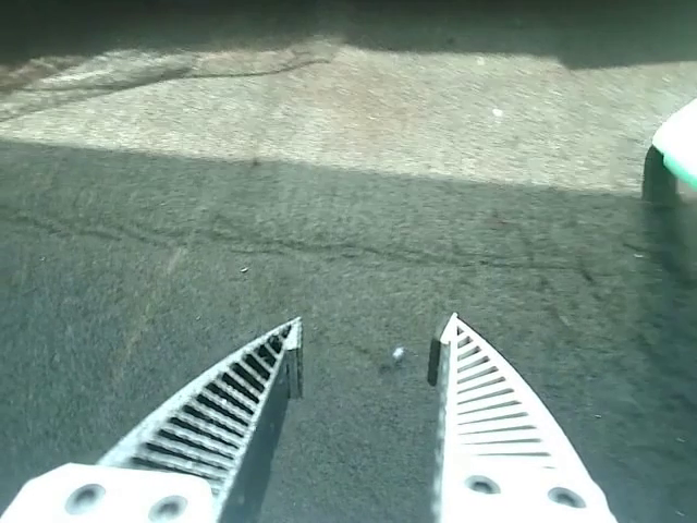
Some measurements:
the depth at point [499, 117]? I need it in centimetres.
25.5 centimetres.
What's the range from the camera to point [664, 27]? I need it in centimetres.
27.1 centimetres.
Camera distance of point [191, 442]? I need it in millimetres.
82 millimetres.
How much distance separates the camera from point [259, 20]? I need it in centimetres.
29.8 centimetres.
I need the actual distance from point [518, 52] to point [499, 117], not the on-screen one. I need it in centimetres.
4.5 centimetres.
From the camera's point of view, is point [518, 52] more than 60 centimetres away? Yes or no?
No.
